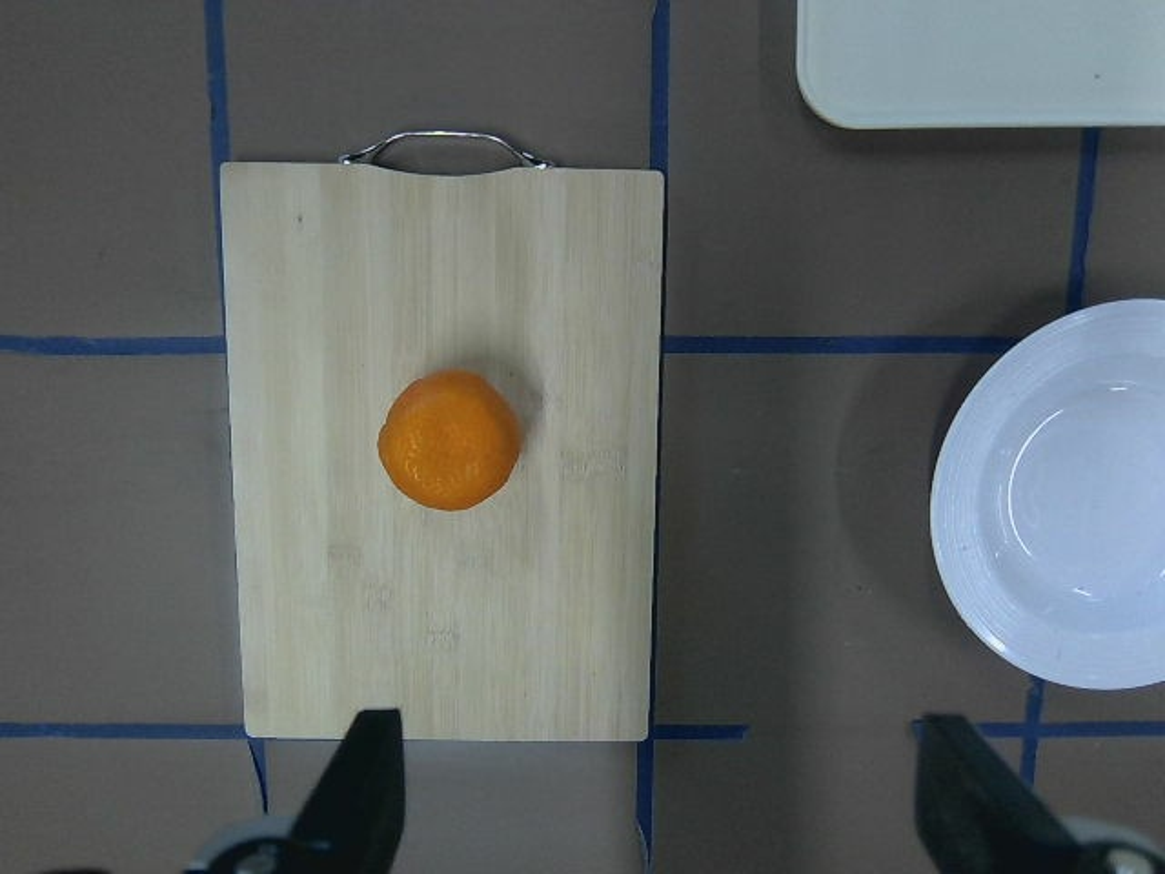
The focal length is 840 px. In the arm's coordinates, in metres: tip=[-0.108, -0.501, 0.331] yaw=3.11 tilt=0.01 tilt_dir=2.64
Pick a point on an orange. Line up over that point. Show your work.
Orange: pixel (450, 439)
Where the gripper would land: (606, 471)
Error right in the picture ≈ -0.078 m
Error up in the picture ≈ 0.029 m
Picture right, in the arm's axes = (cos(yaw), sin(yaw)) = (cos(3.11), sin(3.11)) = (-1.000, 0.032)
Picture up, in the arm's axes = (-sin(yaw), cos(yaw)) = (-0.032, -1.000)
Move = error right × picture right + error up × picture up = -0.078 × (-1.000, 0.032) + 0.029 × (-0.032, -1.000) = (0.077, -0.031) m
Target = tip + move = (-0.108, -0.501) + (0.077, -0.031) = (-0.031, -0.532) m
Length of the move = √(0.077² + (-0.031)²) = 0.083 m
Lined up before moving (within 0.02 m)? 0.083 ≥ 0.02, so no
